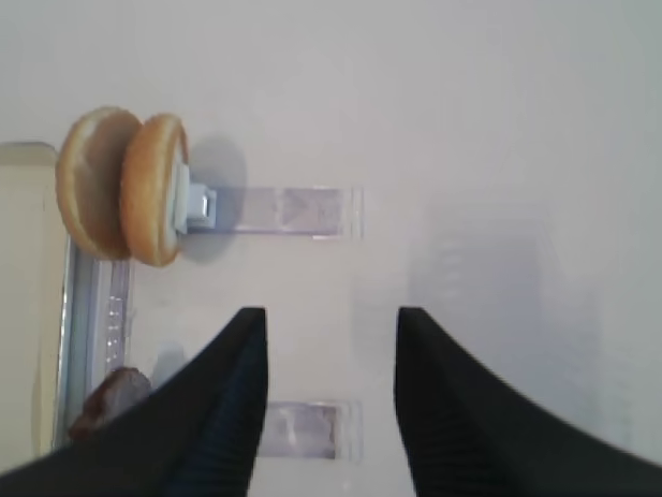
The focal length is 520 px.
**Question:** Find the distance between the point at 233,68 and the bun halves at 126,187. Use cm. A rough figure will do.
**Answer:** 14 centimeters

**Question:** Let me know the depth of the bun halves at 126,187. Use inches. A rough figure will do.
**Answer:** 11 inches

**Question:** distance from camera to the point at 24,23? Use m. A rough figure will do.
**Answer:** 0.39 meters

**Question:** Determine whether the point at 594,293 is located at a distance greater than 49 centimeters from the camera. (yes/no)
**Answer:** no

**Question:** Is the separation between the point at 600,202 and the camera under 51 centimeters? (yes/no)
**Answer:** yes

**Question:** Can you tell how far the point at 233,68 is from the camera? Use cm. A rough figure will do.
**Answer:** 38 centimeters

